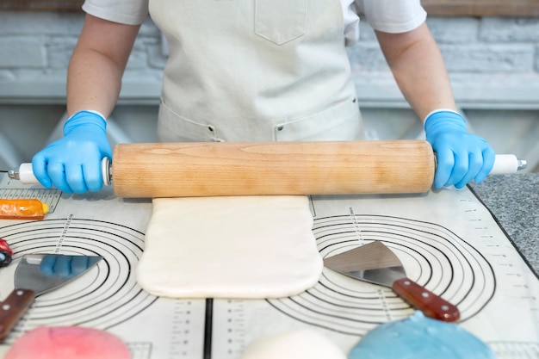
How long is it, the wooden rolling pin? No need to be exact. Don't use digits. forty centimetres
Looking at this photo, what's the depth of the rolled dough sheet? No need to be exact. Don't use digits. ninety-nine centimetres
Figure out whether the blue latex glove seen at (x=75, y=155) or the metal spatula seen at (x=391, y=277) is nearer the camera. the metal spatula
